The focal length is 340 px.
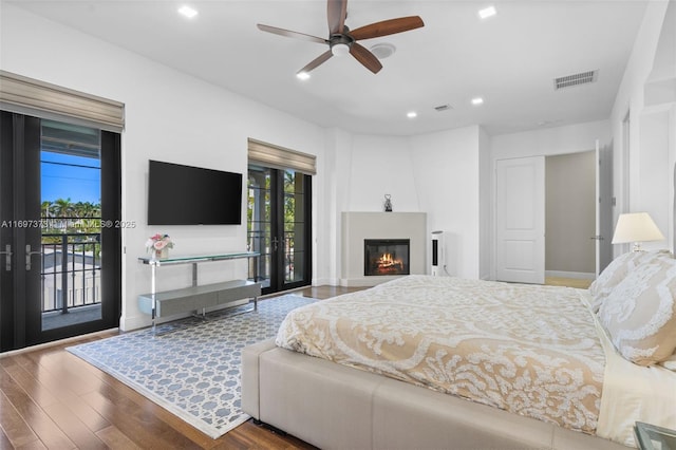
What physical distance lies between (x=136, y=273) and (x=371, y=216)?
156 inches

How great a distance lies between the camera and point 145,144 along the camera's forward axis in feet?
12.3

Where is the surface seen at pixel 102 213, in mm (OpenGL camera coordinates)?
(-2445, 115, -3555)

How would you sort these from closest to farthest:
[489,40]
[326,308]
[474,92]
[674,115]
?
[326,308] < [674,115] < [489,40] < [474,92]

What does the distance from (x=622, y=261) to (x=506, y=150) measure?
5096 mm

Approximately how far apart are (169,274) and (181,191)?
0.97 metres

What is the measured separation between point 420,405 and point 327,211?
508 centimetres

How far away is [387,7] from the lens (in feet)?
9.36

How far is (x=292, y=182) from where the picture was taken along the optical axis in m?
5.98

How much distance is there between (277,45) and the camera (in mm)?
3496

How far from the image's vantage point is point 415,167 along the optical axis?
22.5 feet

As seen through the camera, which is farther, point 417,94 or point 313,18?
point 417,94

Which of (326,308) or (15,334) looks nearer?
(326,308)

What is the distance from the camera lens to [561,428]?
123 centimetres

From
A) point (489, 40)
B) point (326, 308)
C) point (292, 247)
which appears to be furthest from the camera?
point (292, 247)

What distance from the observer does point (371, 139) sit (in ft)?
22.2

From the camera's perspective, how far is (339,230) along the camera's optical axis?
250 inches

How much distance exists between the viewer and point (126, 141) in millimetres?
3602

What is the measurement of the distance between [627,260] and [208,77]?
4.51 metres

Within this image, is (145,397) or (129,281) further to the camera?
(129,281)

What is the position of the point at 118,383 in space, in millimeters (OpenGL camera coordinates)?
(-1545, -1120, -2408)

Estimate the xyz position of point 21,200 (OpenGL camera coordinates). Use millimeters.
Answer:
(-2803, 220, -3027)

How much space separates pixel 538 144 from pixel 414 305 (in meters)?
5.77
